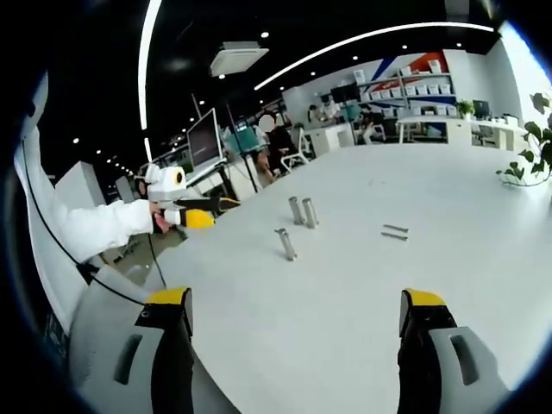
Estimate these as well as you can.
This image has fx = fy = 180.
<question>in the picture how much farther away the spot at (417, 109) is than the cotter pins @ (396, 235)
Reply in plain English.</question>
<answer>Along the viewing axis, the spot at (417, 109) lies beyond the cotter pins @ (396, 235) by 10.2 ft.</answer>
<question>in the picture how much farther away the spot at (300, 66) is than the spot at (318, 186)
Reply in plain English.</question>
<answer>Along the viewing axis, the spot at (300, 66) lies beyond the spot at (318, 186) by 12.1 ft.</answer>
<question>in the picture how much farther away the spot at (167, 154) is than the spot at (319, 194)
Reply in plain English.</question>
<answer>Along the viewing axis, the spot at (167, 154) lies beyond the spot at (319, 194) by 12.2 ft.</answer>
